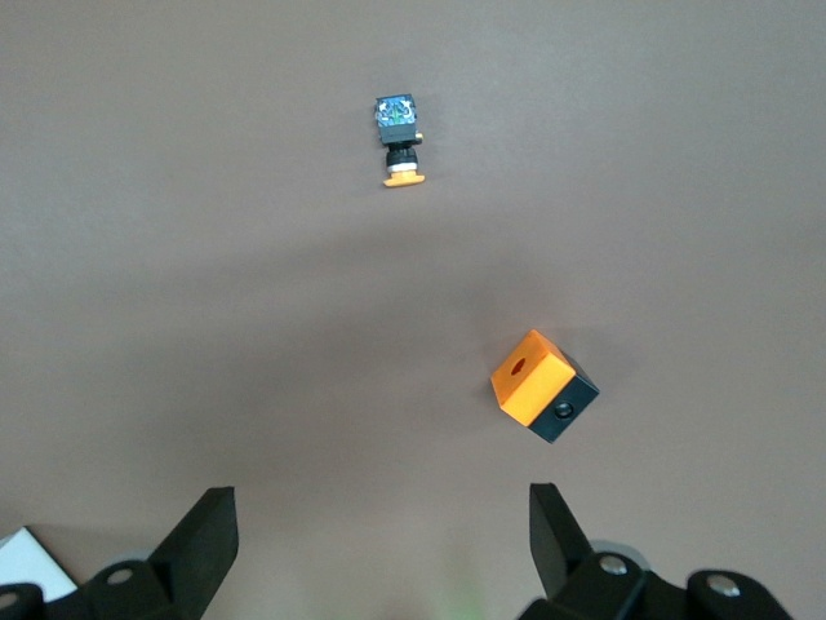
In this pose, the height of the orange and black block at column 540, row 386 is 7.6 cm.
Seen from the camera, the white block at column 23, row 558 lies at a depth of 58.1 cm.
